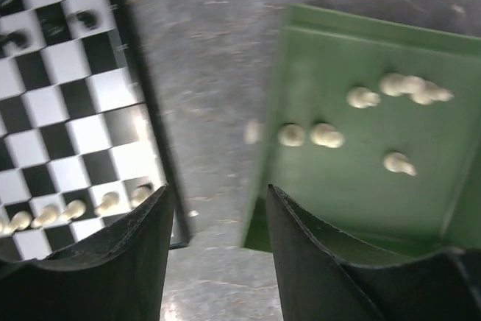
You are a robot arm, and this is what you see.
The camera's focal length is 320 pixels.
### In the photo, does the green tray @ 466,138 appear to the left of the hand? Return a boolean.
false

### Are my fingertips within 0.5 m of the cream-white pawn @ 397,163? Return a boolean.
true

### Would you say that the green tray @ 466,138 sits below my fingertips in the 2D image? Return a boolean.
false

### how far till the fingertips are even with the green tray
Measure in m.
0.106 m

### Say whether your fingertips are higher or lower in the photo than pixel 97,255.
higher

